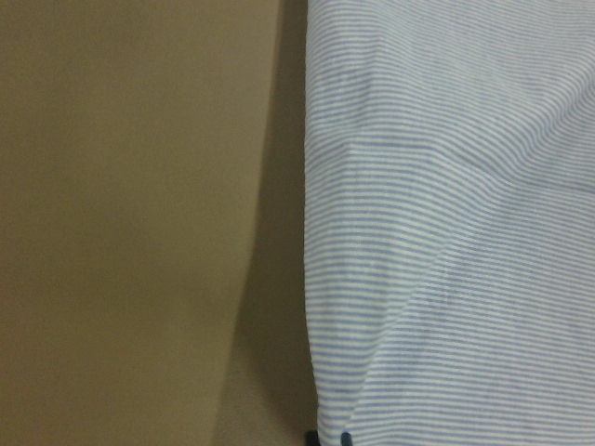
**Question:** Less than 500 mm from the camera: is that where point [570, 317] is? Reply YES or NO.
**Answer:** YES

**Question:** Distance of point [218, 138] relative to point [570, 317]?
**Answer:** ~188 mm

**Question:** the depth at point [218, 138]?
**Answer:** ~193 mm

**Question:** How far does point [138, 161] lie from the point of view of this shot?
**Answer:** ~185 mm

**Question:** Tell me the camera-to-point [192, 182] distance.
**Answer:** ~189 mm

